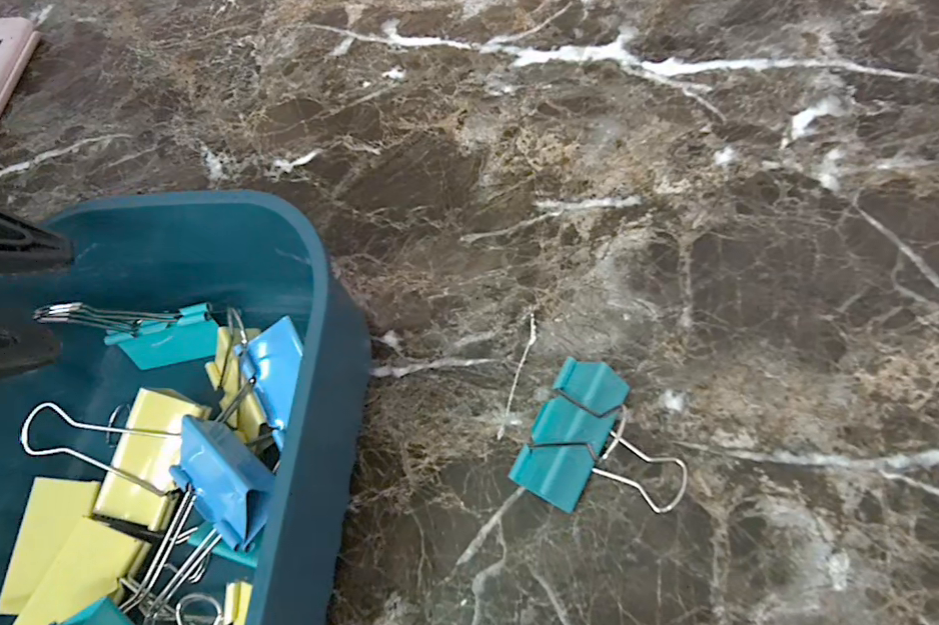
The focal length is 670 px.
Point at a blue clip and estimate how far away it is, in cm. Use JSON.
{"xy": [225, 472], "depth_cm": 24.9}
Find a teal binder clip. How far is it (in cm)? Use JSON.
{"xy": [585, 418], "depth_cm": 24.7}
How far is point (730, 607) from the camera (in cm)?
22.9
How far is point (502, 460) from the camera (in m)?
0.267
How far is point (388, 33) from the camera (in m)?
0.373
